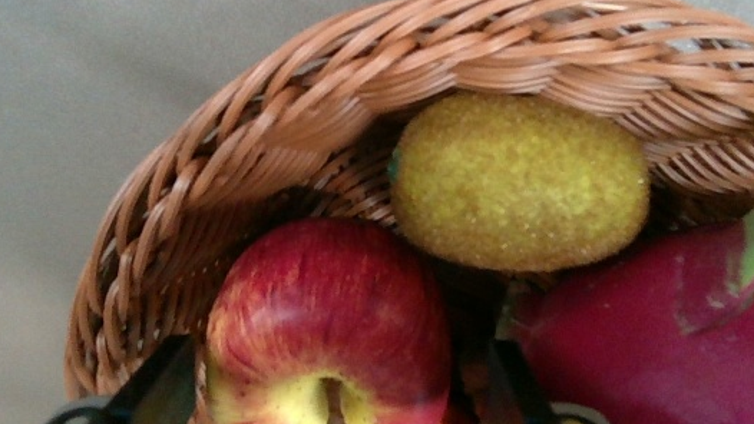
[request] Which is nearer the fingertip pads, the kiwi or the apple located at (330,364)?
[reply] apple
